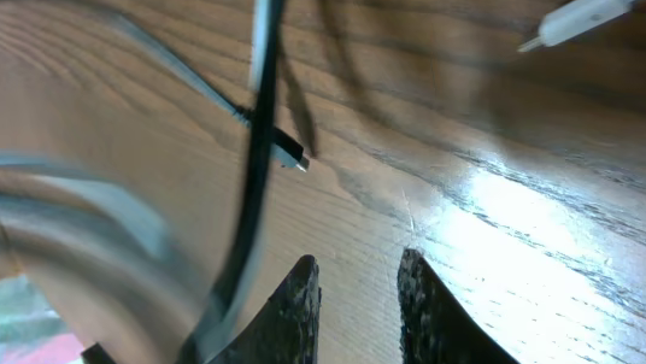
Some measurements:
### Determine if the end effector, advanced 50 millimetres along its pointing direction, would still be short of the white plug at <603, 4>. True or false?
false

### Gripper needs to face the white plug at <603, 4>. What's the shift across and up/down? No need to be exact. Don't use digits.
right: fifty-nine millimetres / up: sixty-five millimetres

